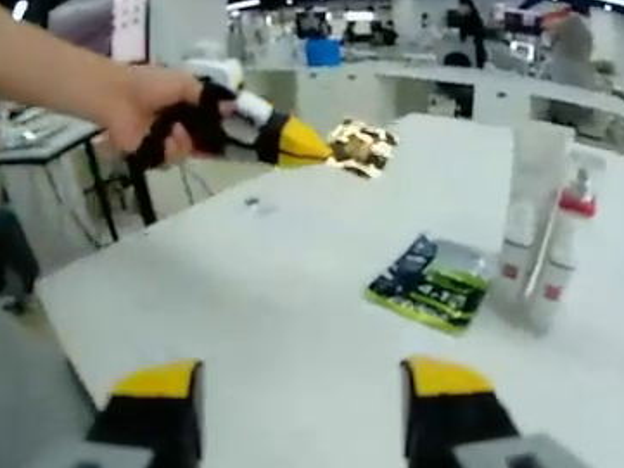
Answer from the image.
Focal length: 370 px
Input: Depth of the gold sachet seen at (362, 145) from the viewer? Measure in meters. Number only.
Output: 0.315
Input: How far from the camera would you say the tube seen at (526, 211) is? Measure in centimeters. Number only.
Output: 27.7
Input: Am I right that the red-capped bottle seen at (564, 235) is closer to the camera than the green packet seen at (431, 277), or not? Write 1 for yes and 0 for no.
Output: 1
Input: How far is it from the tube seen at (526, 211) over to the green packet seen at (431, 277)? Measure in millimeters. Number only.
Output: 137
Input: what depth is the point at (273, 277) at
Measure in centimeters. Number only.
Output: 40.8
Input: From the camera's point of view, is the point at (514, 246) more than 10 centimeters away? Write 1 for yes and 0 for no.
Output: 1
